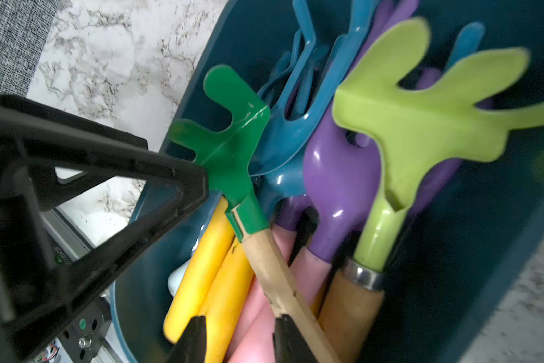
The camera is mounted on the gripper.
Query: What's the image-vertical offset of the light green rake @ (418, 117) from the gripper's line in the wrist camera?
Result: You need 74 millimeters up.
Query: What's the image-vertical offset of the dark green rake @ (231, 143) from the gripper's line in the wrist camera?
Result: You need 59 millimeters up.
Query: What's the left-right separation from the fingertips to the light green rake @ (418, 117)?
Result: I'd say 73 millimeters right.
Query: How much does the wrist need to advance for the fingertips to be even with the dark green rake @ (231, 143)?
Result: 55 millimeters more.
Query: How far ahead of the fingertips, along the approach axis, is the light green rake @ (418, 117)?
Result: Approx. 36 millimeters.
